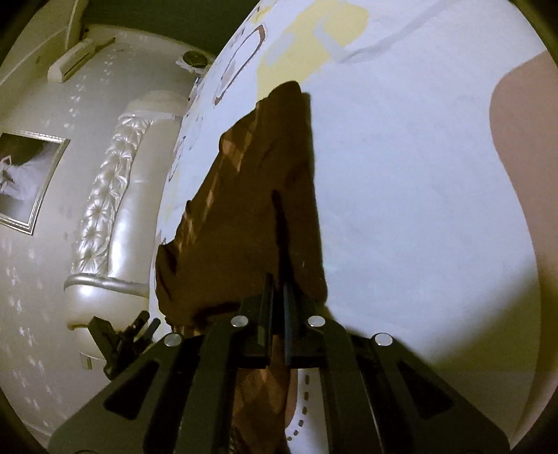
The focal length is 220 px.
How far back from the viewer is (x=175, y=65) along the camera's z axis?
69.95 inches

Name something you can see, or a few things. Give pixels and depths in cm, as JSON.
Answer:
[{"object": "sheet", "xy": [419, 174], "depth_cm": 7.2}, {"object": "cream tufted headboard", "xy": [104, 196], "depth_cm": 98.5}, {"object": "garment", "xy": [251, 196], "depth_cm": 17.5}]

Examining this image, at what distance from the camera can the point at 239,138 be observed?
0.224 m

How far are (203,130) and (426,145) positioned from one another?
56.3cm

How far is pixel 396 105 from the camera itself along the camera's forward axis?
8.3 cm

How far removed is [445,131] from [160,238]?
0.967 m

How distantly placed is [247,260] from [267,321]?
0.083 metres

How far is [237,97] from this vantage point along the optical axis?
31.8cm

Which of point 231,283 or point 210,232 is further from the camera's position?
point 210,232

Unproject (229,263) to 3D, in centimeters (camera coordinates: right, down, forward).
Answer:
(-4.3, 3.4, 18.3)

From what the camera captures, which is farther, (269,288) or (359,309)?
(269,288)

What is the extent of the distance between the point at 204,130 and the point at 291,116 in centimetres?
43.4

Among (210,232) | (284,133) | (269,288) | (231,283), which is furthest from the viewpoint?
(210,232)

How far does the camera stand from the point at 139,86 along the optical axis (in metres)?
1.482

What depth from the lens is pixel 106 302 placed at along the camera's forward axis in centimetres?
75.9

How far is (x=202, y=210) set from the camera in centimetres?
28.9

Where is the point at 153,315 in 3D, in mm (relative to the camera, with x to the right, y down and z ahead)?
(-505, 366, 702)

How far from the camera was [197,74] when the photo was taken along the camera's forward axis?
1896mm
